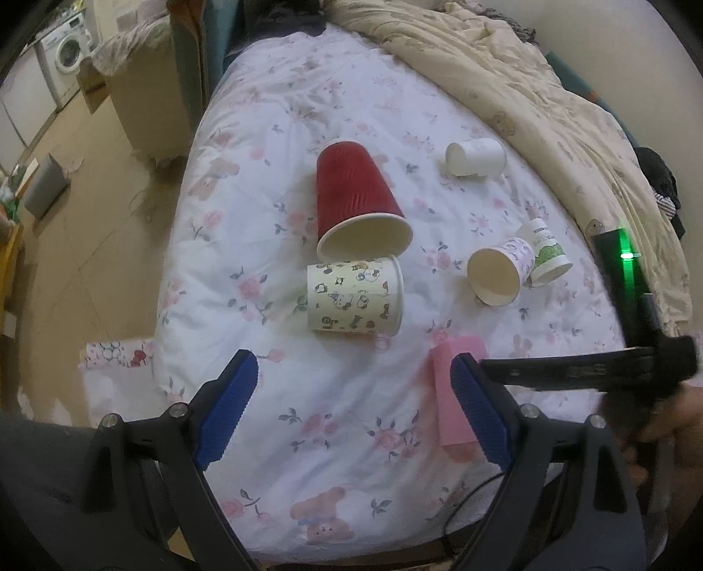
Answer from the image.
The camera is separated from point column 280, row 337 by 222 millimetres.
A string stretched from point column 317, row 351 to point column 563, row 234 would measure 461 millimetres.
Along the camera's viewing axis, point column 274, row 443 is 176 millimetres out.
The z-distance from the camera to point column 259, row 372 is 200 millimetres.
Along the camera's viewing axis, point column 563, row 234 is 376 millimetres out.
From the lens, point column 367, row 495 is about 180 millimetres away.
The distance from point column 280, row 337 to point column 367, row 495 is 161 millimetres.
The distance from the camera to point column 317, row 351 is 223 millimetres.
